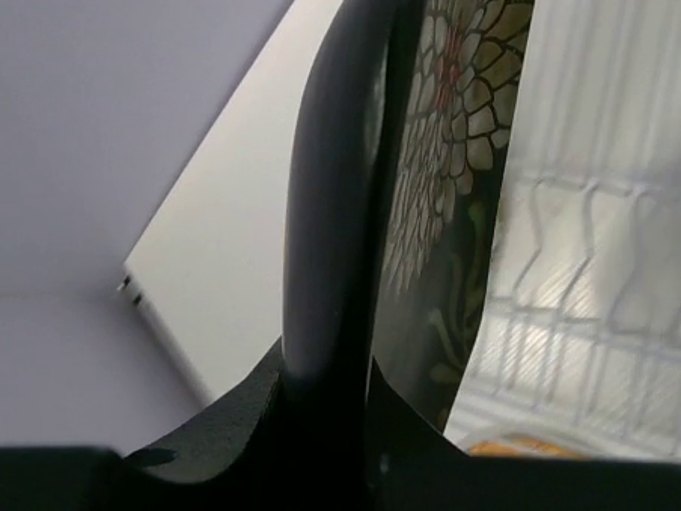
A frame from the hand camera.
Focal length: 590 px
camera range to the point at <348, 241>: 90 millimetres.
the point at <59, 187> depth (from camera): 560 millimetres.
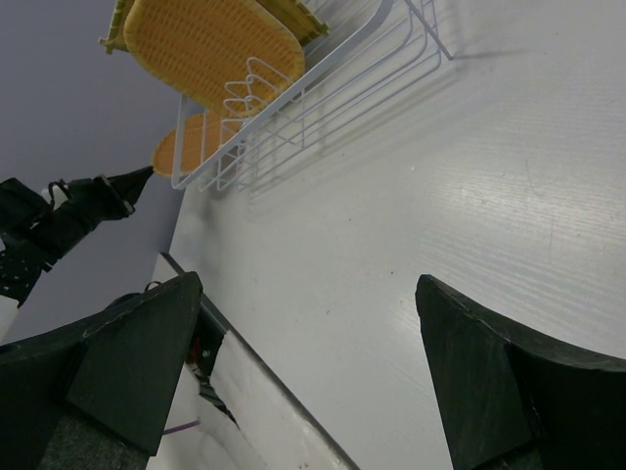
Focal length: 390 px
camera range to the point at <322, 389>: 404 millimetres.
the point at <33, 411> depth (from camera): 64 millimetres.
